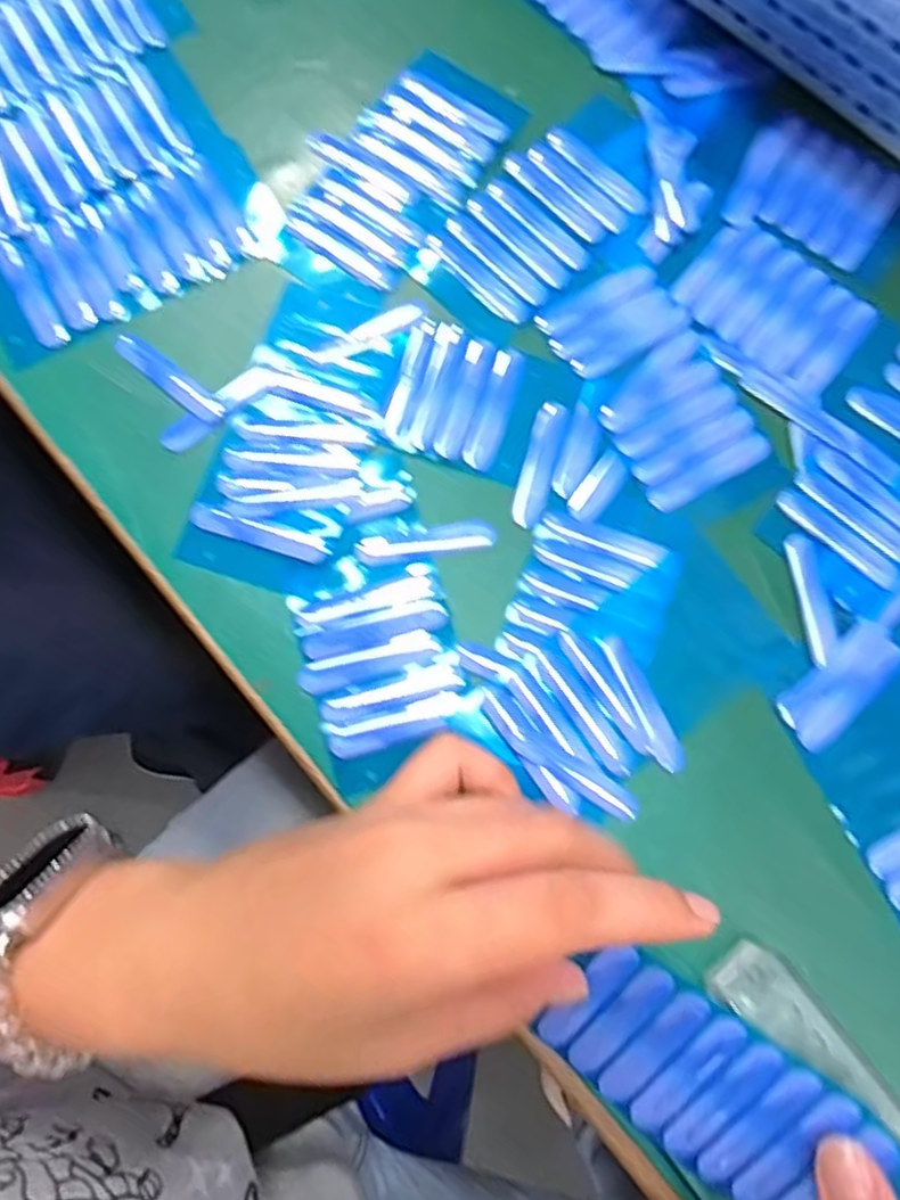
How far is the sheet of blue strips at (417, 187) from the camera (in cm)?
31.2
